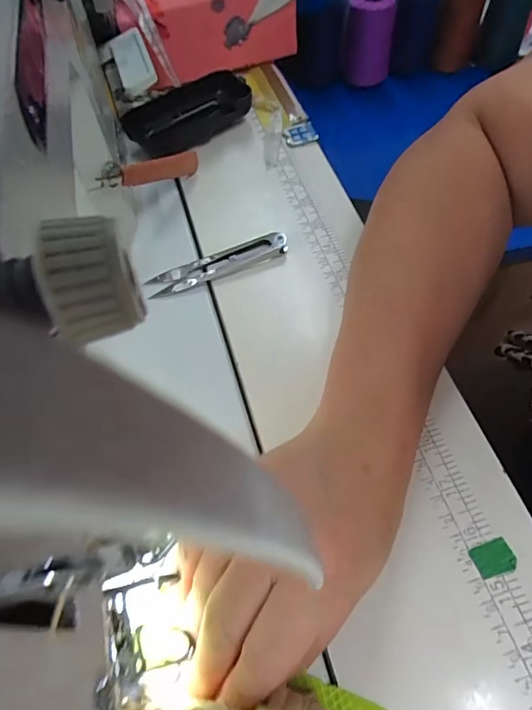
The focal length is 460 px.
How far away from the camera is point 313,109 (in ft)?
2.257

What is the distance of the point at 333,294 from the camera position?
1.033 feet

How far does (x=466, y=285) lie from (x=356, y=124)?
0.584m

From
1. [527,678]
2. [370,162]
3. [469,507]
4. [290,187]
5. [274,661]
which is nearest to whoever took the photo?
[274,661]

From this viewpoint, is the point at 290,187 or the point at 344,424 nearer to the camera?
the point at 344,424

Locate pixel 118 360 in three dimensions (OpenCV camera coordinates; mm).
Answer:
(-101, 4, 318)

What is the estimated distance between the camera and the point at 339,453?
203mm

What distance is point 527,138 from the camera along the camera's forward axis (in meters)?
0.258

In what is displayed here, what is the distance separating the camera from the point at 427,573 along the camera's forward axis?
8.89 inches

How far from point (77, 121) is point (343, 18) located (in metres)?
0.565

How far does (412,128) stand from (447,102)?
0.071 m

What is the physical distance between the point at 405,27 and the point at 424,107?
12.2cm

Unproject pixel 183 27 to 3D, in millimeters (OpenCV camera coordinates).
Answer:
(-73, -288, 407)

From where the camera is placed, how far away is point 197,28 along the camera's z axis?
408 mm

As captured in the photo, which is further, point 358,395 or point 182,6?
point 182,6

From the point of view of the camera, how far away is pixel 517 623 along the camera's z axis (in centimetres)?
21.2

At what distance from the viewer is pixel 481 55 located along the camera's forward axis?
0.759 meters

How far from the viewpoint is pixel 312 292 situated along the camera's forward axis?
318 millimetres

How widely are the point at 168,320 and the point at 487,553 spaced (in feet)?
0.761

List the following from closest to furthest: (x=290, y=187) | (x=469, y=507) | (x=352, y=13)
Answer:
(x=469, y=507) → (x=290, y=187) → (x=352, y=13)

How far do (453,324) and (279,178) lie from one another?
0.199 meters

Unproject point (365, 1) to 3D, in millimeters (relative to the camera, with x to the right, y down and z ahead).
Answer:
(145, -514, 673)
